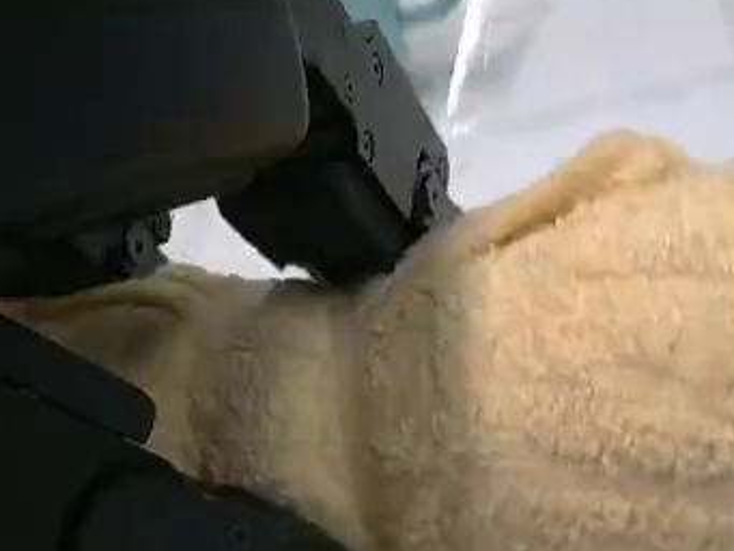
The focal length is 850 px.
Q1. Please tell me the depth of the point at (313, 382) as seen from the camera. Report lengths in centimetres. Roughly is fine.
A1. 12 centimetres.

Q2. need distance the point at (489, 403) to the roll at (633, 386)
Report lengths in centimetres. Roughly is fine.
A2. 2 centimetres.

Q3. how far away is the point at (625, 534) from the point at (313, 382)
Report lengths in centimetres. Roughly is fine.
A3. 5 centimetres.

